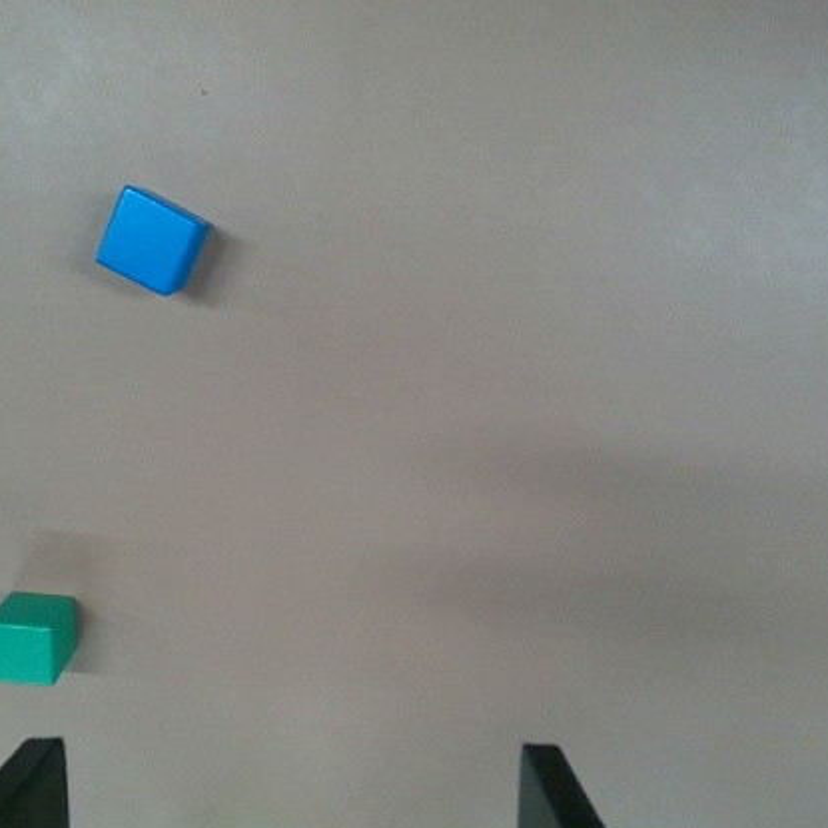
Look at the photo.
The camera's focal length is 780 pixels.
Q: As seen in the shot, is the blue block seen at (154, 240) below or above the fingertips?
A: Above.
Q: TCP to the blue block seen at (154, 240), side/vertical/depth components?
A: 10.6 centimetres left, then 17.0 centimetres up, then 32.5 centimetres forward.
